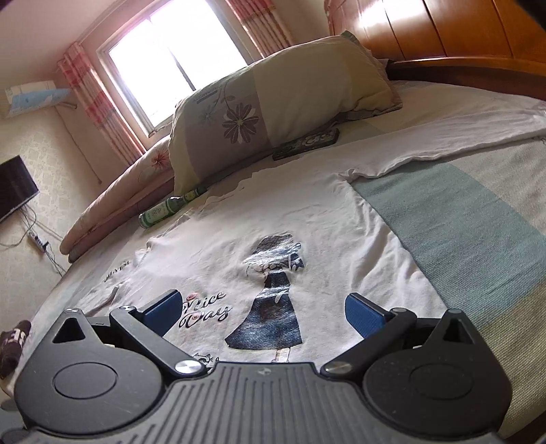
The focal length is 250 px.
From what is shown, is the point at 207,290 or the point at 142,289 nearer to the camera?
the point at 207,290

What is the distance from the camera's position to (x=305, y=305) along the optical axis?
0.201 m

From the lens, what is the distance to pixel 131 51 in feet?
6.747

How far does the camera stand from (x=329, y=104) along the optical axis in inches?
20.98

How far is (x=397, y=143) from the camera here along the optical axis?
32.7 cm

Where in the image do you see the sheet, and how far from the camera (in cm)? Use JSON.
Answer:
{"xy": [460, 218], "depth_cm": 16.7}

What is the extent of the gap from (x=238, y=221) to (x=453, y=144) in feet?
1.098

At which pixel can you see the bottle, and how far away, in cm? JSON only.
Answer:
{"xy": [171, 209], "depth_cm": 70.0}

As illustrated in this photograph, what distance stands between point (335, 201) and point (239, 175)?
1.315 ft

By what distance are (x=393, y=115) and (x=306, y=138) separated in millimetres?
216

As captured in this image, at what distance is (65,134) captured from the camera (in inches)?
81.03

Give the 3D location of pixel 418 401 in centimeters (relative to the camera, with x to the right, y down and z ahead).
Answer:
(3.4, 3.6, 3.9)

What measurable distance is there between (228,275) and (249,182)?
27.6 cm

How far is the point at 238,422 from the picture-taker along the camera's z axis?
0.041m

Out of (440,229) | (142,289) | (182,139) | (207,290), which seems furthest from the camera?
(182,139)

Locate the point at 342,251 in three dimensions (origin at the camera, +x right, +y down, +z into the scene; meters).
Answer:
(0.071, 0.016, 0.226)

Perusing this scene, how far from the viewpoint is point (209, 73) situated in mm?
2279

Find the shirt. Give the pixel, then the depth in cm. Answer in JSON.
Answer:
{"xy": [306, 218], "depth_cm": 30.2}

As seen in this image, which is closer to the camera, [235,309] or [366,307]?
[366,307]

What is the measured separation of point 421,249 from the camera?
0.173m
